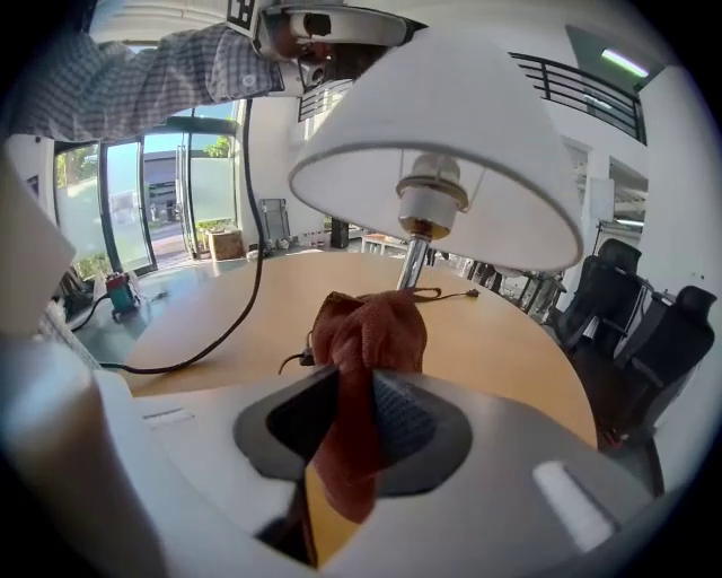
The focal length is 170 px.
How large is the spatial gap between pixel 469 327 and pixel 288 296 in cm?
43.5

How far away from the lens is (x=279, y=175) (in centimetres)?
306.6

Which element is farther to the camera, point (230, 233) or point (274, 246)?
point (274, 246)

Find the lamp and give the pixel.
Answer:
[434,148]

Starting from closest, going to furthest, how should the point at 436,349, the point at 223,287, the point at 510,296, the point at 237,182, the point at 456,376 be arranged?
the point at 456,376 → the point at 436,349 → the point at 223,287 → the point at 510,296 → the point at 237,182

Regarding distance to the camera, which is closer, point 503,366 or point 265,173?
point 503,366

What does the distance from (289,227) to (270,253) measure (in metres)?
0.88

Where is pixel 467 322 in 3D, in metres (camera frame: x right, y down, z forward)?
(0.255, 0.090, 0.356)

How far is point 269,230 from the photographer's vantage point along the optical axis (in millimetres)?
3338

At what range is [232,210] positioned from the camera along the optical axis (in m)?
2.83

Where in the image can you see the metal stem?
(414, 261)

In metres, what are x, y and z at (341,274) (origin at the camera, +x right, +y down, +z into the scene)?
(-0.058, -0.031, 0.545)

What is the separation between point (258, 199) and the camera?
9.661 ft

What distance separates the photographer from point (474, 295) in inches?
18.39

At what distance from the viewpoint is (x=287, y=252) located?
338.4 centimetres

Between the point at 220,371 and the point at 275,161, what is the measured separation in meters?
4.10

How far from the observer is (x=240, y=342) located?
0.821 ft

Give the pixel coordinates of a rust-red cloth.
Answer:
[367,333]

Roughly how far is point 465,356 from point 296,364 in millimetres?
287

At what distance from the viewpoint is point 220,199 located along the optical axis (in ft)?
8.43
